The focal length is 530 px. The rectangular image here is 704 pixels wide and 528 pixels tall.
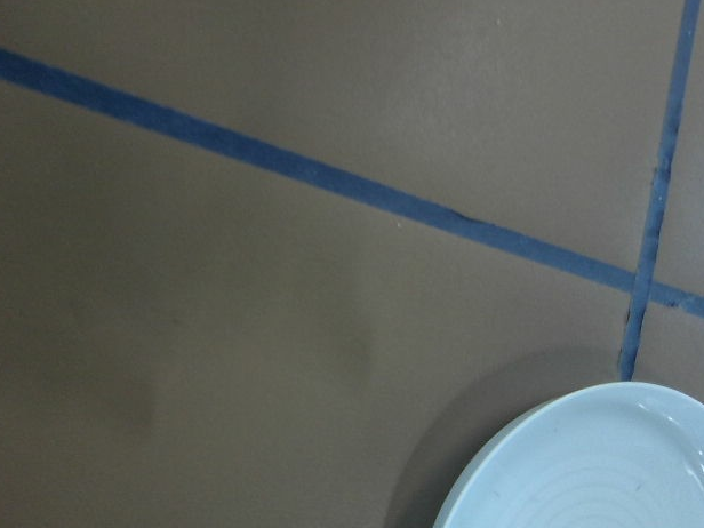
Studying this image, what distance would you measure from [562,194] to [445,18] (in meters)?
0.092

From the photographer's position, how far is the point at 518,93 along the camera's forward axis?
9.20 inches

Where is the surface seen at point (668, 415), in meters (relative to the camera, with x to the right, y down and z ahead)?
(0.143, 0.069, 0.239)

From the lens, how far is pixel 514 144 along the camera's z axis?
233mm

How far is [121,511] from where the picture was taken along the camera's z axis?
0.603 ft

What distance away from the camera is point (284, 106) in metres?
0.203

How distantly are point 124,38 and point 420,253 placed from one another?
0.135m

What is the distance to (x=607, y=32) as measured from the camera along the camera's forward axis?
0.815 feet

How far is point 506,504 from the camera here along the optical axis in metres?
0.221

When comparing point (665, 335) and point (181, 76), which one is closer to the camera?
point (181, 76)

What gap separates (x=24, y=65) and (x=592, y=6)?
23.8 centimetres

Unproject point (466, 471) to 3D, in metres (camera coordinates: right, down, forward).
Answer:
(0.046, 0.083, 0.212)

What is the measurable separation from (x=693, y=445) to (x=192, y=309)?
0.234 meters

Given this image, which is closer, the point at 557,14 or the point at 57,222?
the point at 57,222

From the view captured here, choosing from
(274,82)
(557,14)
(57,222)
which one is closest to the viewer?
(57,222)

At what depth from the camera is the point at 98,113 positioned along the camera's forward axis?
0.184 m

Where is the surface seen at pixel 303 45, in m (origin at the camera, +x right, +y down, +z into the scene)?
(-0.019, -0.085, 0.206)

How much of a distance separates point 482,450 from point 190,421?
0.378 ft

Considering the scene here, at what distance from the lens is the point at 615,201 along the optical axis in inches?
9.76

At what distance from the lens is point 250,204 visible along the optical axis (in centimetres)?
19.9

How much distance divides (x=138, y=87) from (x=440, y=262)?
0.132m

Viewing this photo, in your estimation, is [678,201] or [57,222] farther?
[678,201]

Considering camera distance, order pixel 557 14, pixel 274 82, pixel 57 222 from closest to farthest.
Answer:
pixel 57 222 → pixel 274 82 → pixel 557 14
